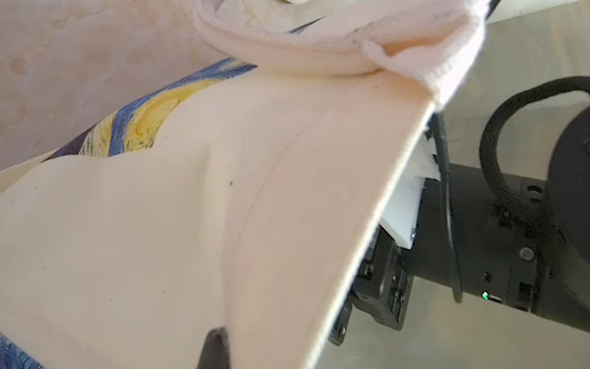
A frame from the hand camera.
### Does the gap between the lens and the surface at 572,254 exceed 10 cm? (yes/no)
yes

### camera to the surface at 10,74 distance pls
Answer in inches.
roughly 14.4 in

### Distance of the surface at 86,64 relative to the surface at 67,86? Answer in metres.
roughly 0.031 m

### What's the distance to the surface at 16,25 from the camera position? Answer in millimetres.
roughly 381 mm

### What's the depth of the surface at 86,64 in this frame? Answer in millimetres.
roughly 404 mm

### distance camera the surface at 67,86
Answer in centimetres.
roughly 38.8 cm

